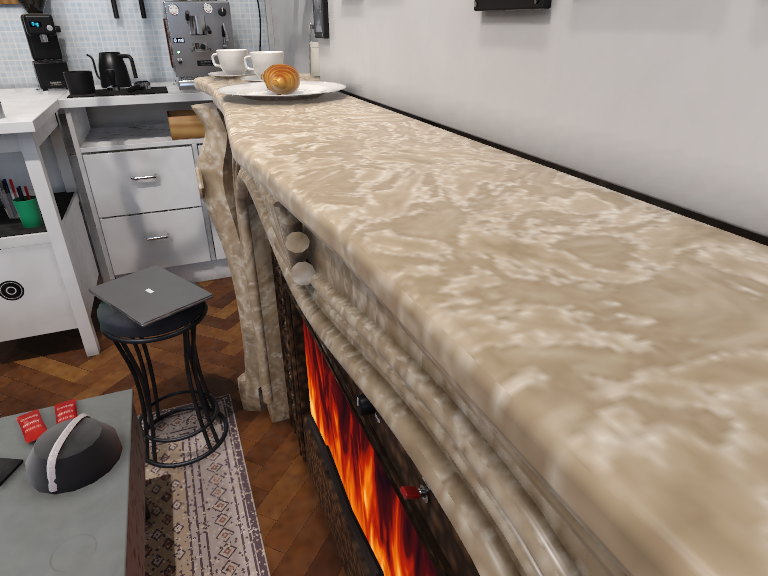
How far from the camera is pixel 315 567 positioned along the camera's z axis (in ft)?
4.192

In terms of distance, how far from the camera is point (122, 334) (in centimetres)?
134.4

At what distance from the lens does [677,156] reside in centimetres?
40.2

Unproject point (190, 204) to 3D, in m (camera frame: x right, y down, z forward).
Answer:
(-0.917, -0.396, 2.468)

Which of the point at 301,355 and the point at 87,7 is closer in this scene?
the point at 301,355

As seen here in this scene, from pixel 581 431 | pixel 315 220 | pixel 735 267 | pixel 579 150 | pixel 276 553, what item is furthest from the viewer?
pixel 276 553

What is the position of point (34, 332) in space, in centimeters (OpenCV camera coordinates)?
(-133.1, 16.9, 198.4)

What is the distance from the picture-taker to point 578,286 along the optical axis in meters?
0.289

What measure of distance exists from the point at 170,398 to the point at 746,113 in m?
1.882

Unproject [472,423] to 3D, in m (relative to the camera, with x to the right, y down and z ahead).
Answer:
(0.058, 0.088, 0.340)

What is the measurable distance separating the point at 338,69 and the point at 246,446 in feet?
3.784

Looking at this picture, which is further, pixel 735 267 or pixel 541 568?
pixel 735 267

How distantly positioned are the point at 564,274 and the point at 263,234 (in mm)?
1232

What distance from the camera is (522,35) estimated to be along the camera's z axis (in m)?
0.544

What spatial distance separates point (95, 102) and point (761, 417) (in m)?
2.500

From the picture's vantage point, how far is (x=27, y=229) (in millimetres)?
1874

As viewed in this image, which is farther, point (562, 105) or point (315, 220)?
point (562, 105)

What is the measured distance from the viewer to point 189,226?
98.79 inches

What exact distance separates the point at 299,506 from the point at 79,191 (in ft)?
5.817

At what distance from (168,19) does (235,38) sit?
1.392ft

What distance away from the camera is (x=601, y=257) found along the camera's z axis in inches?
12.78

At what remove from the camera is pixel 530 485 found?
287 millimetres

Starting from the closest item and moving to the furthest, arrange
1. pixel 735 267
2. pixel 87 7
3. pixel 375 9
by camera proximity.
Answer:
pixel 735 267, pixel 375 9, pixel 87 7
